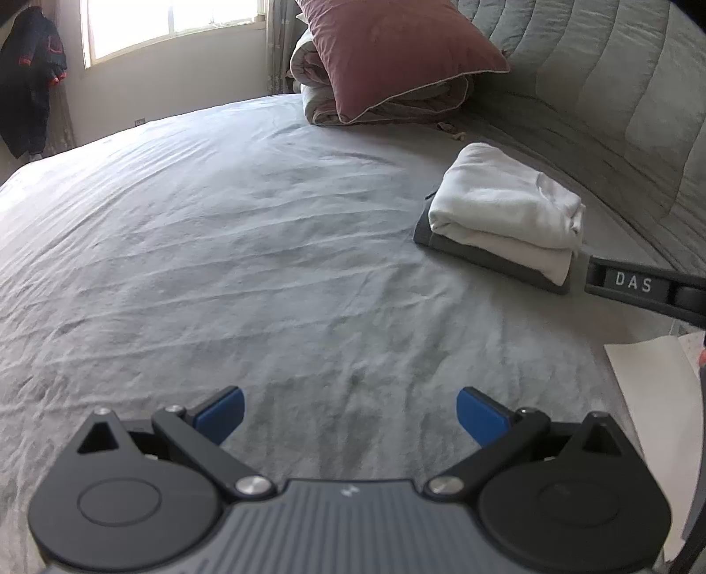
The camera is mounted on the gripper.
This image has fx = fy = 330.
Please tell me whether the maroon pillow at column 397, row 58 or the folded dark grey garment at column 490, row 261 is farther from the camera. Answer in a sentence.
From the camera's viewpoint, the farther of the maroon pillow at column 397, row 58 and the folded dark grey garment at column 490, row 261 is the maroon pillow.
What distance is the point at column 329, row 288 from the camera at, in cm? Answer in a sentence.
Along the camera's viewing axis, the point at column 329, row 288 is 31.2 cm out.
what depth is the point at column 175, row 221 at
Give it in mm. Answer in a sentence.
From the viewpoint of this photo, the point at column 175, row 221 is 409 mm away.
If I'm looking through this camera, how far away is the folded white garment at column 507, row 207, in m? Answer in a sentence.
The z-distance from the camera to the folded white garment at column 507, row 207 is 0.296 m.
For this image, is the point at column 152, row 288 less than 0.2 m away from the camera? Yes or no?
no
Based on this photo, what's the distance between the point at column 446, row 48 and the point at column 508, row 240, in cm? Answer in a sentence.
The real-world distance between the point at column 446, row 48 and the point at column 508, row 240 is approximately 48.4 cm.
